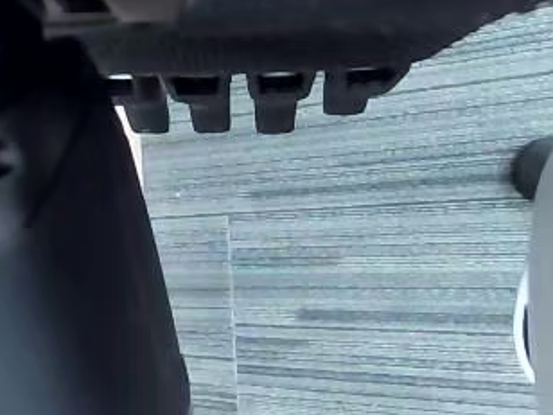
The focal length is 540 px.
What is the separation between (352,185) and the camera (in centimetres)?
61.2

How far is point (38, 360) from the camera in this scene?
0.059 meters

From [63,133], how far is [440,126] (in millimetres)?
565

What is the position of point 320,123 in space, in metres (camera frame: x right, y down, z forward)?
(0.048, -0.094, 0.618)

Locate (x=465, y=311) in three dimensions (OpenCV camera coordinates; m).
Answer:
(0.197, 0.109, 0.588)

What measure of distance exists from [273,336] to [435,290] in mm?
190

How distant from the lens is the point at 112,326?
0.219 ft

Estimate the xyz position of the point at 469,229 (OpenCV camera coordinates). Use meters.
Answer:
(0.197, 0.023, 0.582)

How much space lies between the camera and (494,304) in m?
0.581

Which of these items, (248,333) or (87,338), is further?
(248,333)

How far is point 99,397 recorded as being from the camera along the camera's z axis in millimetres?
66

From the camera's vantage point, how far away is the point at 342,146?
613 mm

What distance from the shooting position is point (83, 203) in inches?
2.44

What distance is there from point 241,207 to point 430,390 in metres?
0.291

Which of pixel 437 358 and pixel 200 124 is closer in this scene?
pixel 200 124

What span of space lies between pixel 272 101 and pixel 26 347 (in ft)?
0.219

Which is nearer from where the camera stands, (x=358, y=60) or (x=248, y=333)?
(x=358, y=60)

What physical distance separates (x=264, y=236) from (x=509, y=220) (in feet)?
0.842

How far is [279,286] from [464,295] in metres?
0.199

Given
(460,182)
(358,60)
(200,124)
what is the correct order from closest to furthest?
(358,60)
(200,124)
(460,182)

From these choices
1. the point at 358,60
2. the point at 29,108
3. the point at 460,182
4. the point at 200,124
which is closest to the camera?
the point at 29,108

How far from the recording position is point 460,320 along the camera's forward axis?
0.590 metres

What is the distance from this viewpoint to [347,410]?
0.627 meters
